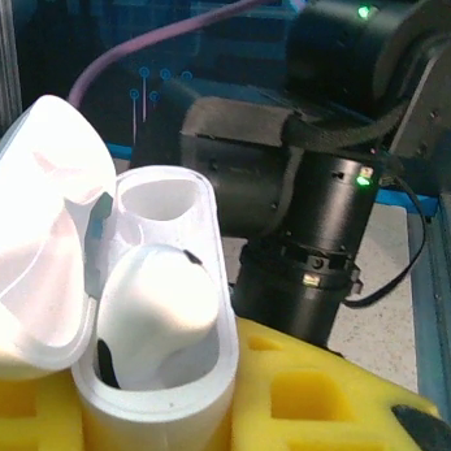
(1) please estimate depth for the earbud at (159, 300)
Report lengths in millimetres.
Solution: 60
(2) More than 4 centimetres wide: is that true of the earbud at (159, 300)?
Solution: no
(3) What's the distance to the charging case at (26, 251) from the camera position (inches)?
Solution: 2.5
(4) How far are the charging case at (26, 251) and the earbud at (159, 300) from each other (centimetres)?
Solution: 1.8
